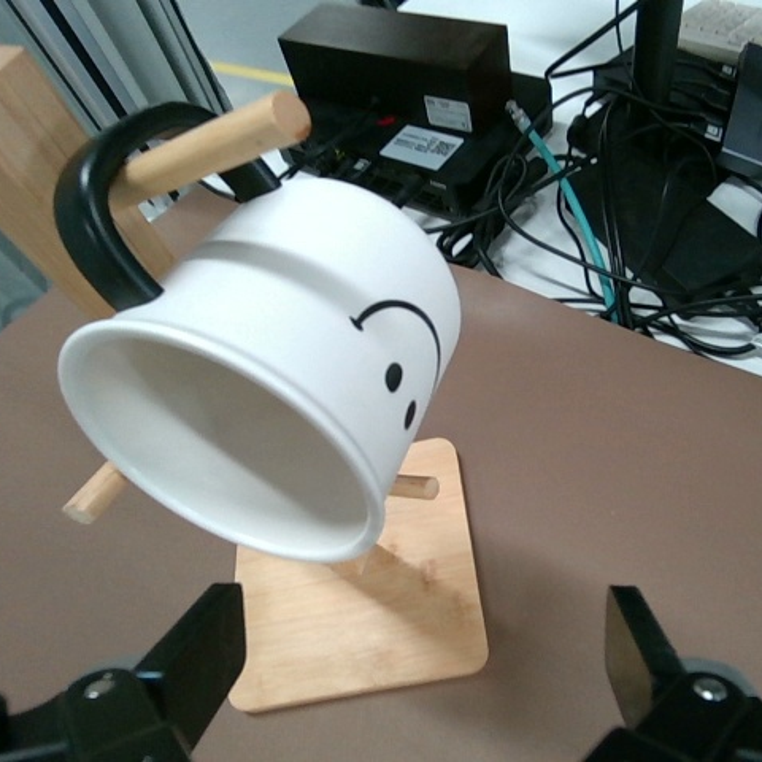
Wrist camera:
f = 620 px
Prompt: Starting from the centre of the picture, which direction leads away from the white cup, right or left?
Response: Right.

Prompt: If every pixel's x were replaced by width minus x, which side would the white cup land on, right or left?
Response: Right.

